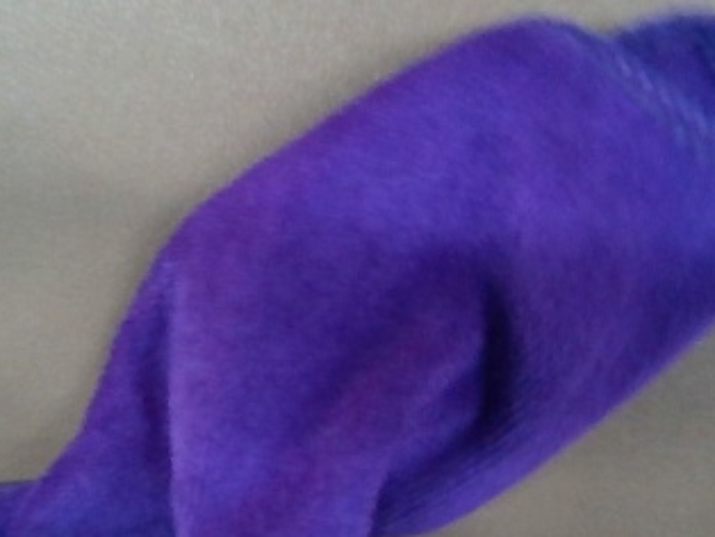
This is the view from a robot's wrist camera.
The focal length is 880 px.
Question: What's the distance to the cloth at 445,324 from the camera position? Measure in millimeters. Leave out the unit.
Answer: 140

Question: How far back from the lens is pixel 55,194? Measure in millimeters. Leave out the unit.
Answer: 153

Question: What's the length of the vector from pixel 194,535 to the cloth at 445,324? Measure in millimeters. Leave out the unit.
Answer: 50

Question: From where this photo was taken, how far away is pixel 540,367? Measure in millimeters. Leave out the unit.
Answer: 147

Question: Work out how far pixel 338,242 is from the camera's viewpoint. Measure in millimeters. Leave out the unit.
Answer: 140

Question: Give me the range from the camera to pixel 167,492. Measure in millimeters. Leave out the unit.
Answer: 143

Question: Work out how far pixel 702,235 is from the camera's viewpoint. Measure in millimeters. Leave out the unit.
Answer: 149

